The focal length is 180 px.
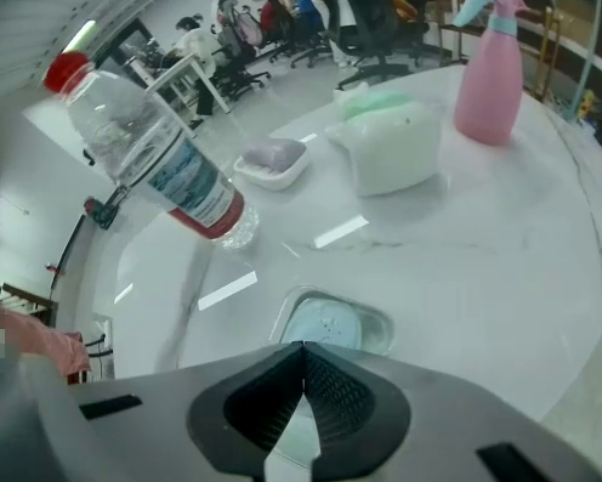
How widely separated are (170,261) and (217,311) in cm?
14.4

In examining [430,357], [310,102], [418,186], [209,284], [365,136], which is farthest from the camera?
[310,102]

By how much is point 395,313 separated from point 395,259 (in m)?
0.05

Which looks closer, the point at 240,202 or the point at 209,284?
the point at 240,202

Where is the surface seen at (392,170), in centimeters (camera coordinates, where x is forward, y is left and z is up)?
(15.7, -8.5, 6.7)

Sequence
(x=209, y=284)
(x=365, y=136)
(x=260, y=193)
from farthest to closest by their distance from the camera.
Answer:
(x=260, y=193), (x=209, y=284), (x=365, y=136)

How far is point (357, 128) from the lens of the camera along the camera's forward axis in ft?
0.46

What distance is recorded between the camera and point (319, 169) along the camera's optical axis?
0.23m

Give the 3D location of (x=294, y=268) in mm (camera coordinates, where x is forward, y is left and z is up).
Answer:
(179, 7, -27)

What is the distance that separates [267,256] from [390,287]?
0.13 meters

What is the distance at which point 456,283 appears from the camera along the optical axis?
4.76 inches

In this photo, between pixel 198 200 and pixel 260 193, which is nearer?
pixel 198 200

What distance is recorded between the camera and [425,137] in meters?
0.13

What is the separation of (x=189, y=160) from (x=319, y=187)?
140 millimetres

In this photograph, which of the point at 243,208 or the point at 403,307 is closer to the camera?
the point at 403,307

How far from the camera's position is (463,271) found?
12.3cm

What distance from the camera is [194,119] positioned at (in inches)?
79.54

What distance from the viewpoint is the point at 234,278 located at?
200mm

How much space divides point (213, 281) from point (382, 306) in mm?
191

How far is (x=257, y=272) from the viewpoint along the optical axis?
7.57 inches

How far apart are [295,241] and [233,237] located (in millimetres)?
64

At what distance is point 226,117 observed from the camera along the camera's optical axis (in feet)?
5.76

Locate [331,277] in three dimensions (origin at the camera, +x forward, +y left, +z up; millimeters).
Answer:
(162, -28, -33)
